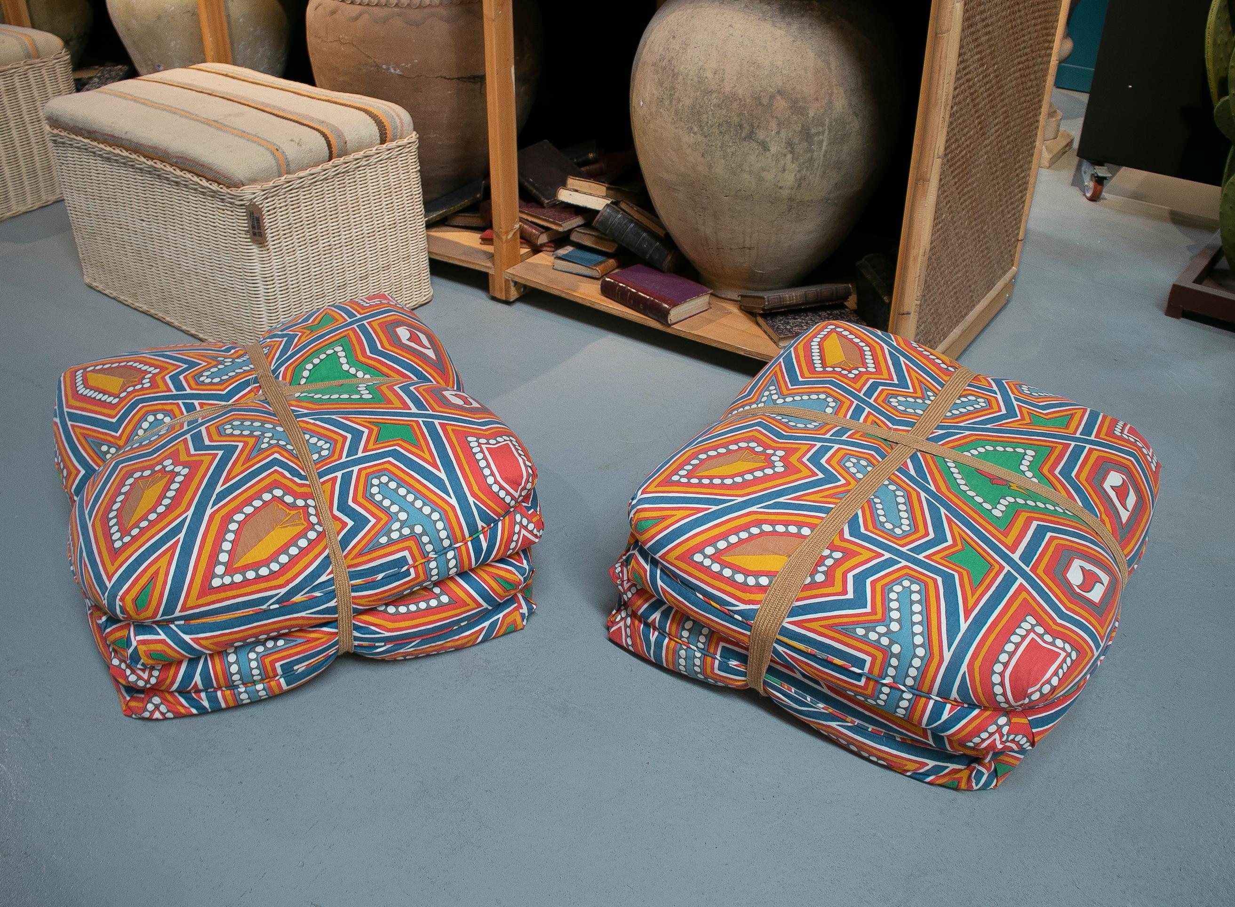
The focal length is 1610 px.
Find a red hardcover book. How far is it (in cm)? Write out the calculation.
Pixel: (656, 293)
Opposite edges: (601, 282), (708, 304)
Apparent size = sqrt((708 - 601)^2 + (304 - 282)^2) = 109 px
Physical size: about 19.6 cm
Depth = focal length * physical size / apparent size = 1610 * 19.6 / 109 = 289.5 cm
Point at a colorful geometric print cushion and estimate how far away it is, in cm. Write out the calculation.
Pixel: (890, 552)
Opposite edges: (631, 541), (1135, 560)
Apparent size = sqrt((1135 - 631)^2 + (560 - 541)^2) = 504 px
Physical size: about 65.5 cm
Depth = focal length * physical size / apparent size = 1610 * 65.5 / 504 = 209.2 cm
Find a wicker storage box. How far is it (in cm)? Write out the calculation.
Pixel: (243, 224)
Opposite edges: (66, 202), (421, 235)
Apparent size = sqrt((421 - 66)^2 + (235 - 202)^2) = 357 px
Physical size: about 62.9 cm
Depth = focal length * physical size / apparent size = 1610 * 62.9 / 357 = 283.7 cm
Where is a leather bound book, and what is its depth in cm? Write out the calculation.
Pixel: (795, 297)
Opposite edges: (737, 304), (852, 290)
Apparent size = sqrt((852 - 737)^2 + (304 - 290)^2) = 116 px
Physical size: about 20.3 cm
Depth = focal length * physical size / apparent size = 1610 * 20.3 / 116 = 281.8 cm
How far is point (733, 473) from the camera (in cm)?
214.6
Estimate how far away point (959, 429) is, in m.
2.24
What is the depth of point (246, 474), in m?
2.14
